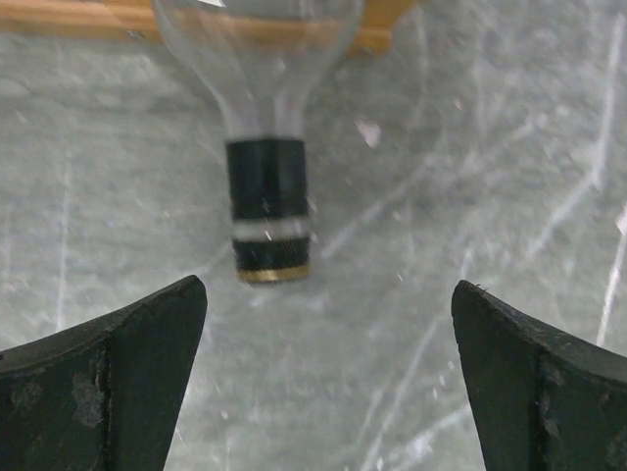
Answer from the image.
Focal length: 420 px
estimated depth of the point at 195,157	20.9 cm
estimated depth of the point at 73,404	8.1 cm
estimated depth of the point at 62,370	7.8 cm
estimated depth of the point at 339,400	23.5 cm
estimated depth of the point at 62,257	20.5 cm
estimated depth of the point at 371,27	19.3 cm
